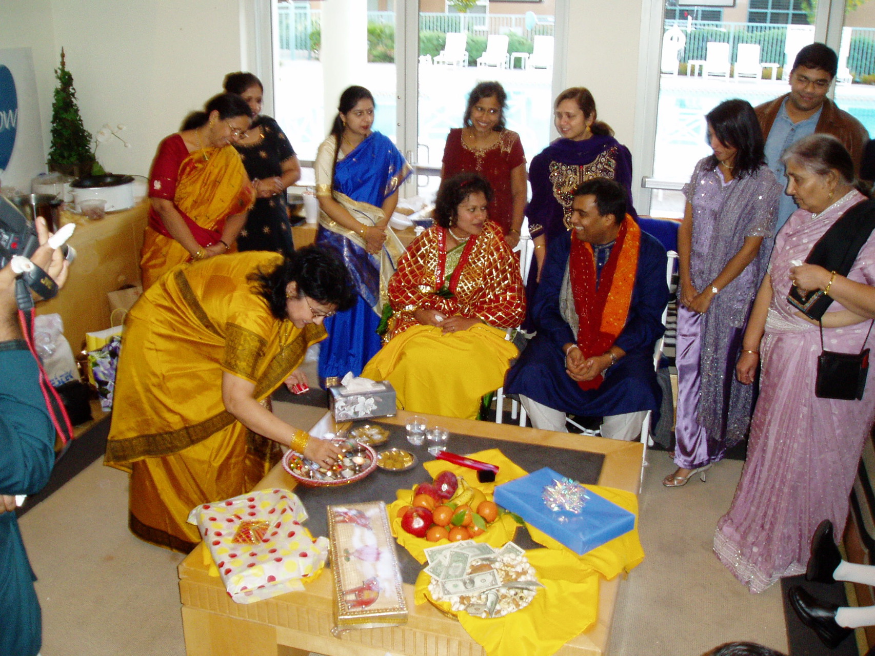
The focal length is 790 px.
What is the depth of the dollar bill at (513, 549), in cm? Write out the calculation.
Edge pixels: (498, 550), (525, 551)
Real size ~ 6.3 cm
Size in the image = sqrt((525 - 498)**2 + (551 - 550)**2) = 27 px
Depth = focal length * real size / size in the image = 790 * 6.3 / 27 = 184.3 cm
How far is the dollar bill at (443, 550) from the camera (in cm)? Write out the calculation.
Edge pixels: (425, 555), (474, 544)
Real size ~ 11.8 cm
Size in the image = sqrt((474 - 425)**2 + (555 - 544)**2) = 50 px
Depth = focal length * real size / size in the image = 790 * 11.8 / 50 = 186.4 cm
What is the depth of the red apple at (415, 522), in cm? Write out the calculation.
Edge pixels: (401, 522), (432, 522)
Real size ~ 7.7 cm
Size in the image = 432 - 401 = 31 px
Depth = focal length * real size / size in the image = 790 * 7.7 / 31 = 196.2 cm
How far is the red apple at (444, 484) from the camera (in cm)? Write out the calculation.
Edge pixels: (445, 470), (445, 499)
Real size ~ 7.5 cm
Size in the image = 499 - 470 = 29 px
Depth = focal length * real size / size in the image = 790 * 7.5 / 29 = 204.3 cm
